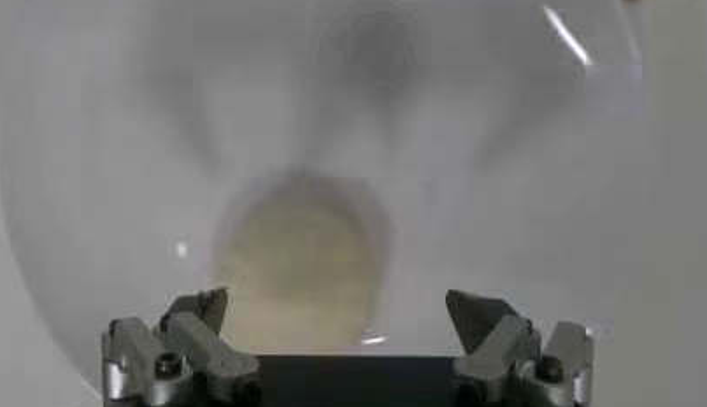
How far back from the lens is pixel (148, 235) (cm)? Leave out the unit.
28.3

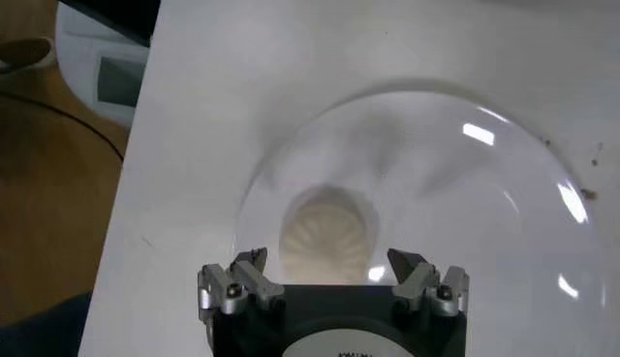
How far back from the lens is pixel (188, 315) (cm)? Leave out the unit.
30.8

